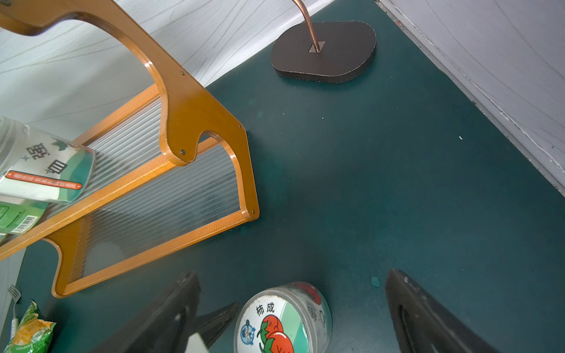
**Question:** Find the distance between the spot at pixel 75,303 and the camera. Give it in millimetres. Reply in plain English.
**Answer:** 436 mm, roughly.

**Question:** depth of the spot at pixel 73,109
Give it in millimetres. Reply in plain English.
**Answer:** Roughly 547 mm.

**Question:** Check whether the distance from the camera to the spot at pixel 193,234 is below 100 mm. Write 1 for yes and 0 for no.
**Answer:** 0

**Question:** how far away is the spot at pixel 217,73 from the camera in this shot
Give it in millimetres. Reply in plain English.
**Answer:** 537 mm.

